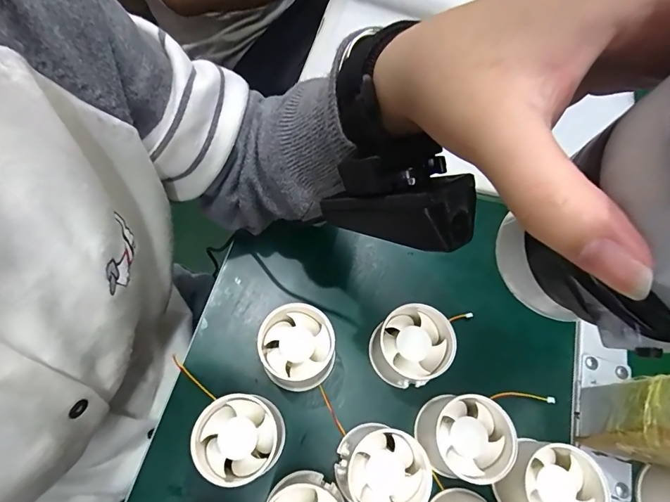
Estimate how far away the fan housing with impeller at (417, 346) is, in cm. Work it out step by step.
Edge pixels: (368, 346), (457, 346)
Real size ≈ 6.5 cm
Size in the image = 457 - 368 = 89 px
Focal length ≈ 410 px
Distance = focal length · real size / size in the image = 410 · 6.5 / 89 = 29.9 cm
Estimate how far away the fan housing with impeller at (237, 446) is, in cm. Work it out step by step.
Edge pixels: (190, 440), (285, 440)
Real size ≈ 6.4 cm
Size in the image = 285 - 190 = 95 px
Distance = focal length · real size / size in the image = 410 · 6.4 / 95 = 27.6 cm
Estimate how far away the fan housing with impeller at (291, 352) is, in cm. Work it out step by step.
Edge pixels: (296, 302), (295, 392)
Real size ≈ 6.6 cm
Size in the image = √((296 - 295)² + (392 - 302)²) = 90 px
Distance = focal length · real size / size in the image = 410 · 6.6 / 90 = 30.1 cm
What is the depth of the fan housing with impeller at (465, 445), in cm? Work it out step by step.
Edge pixels: (414, 438), (517, 438)
Real size ≈ 7.0 cm
Size in the image = 517 - 414 = 103 px
Distance = focal length · real size / size in the image = 410 · 7.0 / 103 = 27.9 cm
